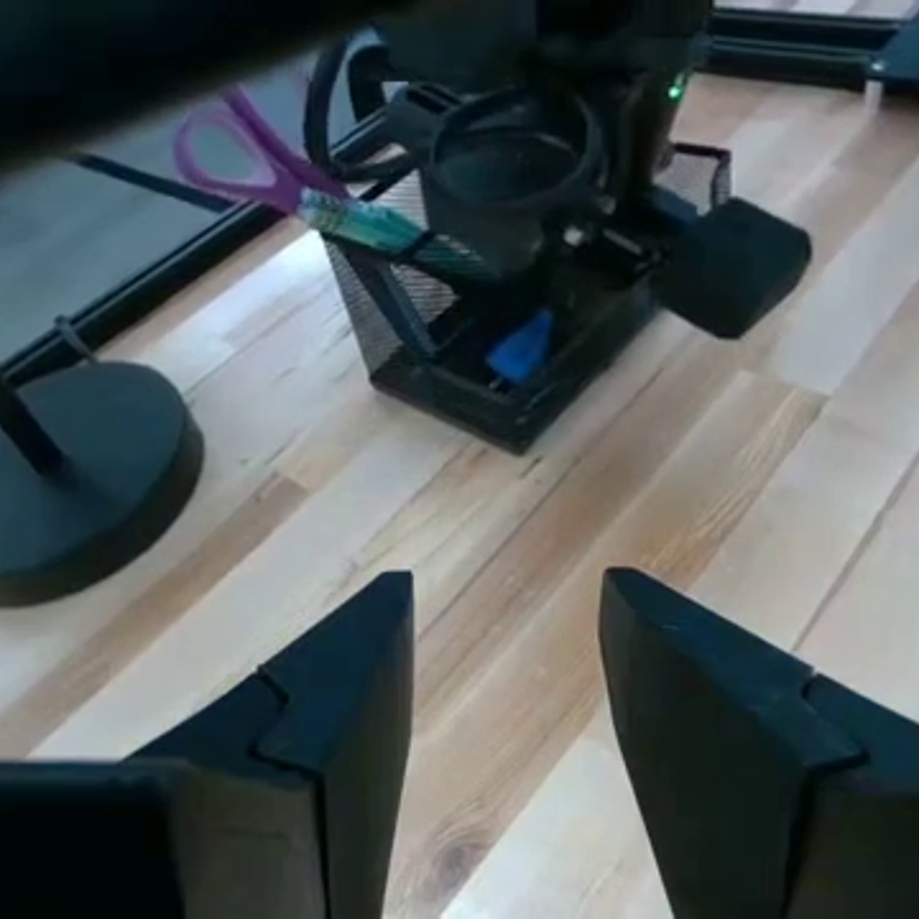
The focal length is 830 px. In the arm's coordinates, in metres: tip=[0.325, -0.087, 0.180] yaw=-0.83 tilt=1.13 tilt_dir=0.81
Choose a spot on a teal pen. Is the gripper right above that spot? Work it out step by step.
Teal pen: pixel (376, 231)
Where the gripper would land: below the picture
Offset right in the picture ≈ -0.051 m
Offset up in the picture ≈ 0.265 m
Picture right, in the arm's axes = (cos(yaw), sin(yaw)) = (cos(-0.83), sin(-0.83)) = (0.675, -0.738)
Picture up, in the arm's axes = (-sin(yaw), cos(yaw)) = (0.738, 0.675)
Move = offset right * picture right + offset up * picture up = -0.051 * (0.675, -0.738) + 0.265 * (0.738, 0.675) = (0.161, 0.217) m
New position = tip + move = (0.325, -0.087) + (0.161, 0.217) = (0.486, 0.130) m
Distance to move = sqrt(0.161^2 + 0.217^2) = 0.270 m
Lined up (within 0.02 m)? 0.270 >= 0.02, so no
